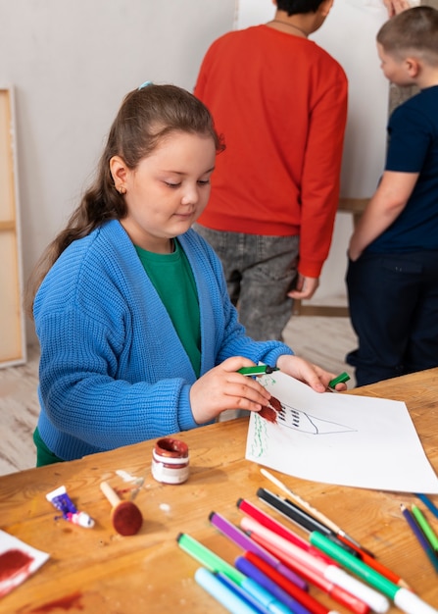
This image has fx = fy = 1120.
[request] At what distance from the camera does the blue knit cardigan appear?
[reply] About 1.6 meters.
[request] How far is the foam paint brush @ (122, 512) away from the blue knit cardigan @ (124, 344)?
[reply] About 0.5 meters.
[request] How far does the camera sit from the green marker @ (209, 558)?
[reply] About 1.1 meters.
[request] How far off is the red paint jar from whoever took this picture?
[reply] About 1.2 meters.
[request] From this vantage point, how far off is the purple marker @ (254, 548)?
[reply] About 1.1 meters.
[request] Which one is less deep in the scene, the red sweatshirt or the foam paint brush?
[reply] The foam paint brush.
